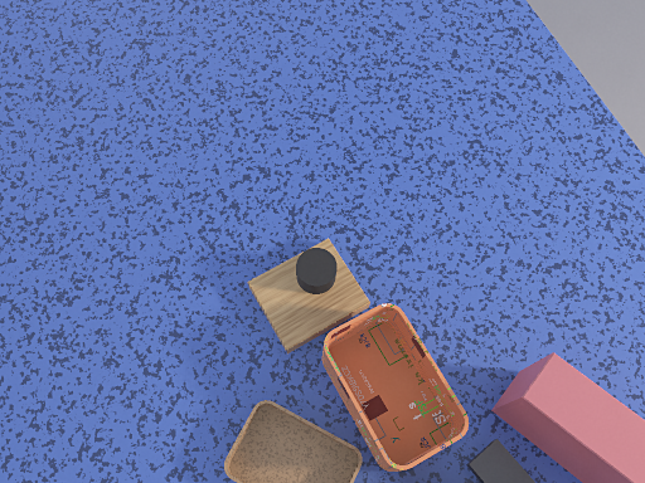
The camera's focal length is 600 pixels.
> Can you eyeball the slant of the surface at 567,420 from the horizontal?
Around 1°
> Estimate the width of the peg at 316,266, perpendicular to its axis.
Around 1.2in
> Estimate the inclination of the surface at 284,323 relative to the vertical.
Around 90°
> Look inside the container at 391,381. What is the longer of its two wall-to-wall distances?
Around 3.8in
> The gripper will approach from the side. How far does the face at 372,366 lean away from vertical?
Around 90°
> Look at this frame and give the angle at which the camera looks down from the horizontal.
Around 67°
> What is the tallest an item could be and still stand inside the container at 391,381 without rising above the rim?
Around 1.7in
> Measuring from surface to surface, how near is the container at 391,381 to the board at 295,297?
Around 0.4in
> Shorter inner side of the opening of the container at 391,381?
Around 2.2in
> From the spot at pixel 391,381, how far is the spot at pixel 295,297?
Around 3.7in
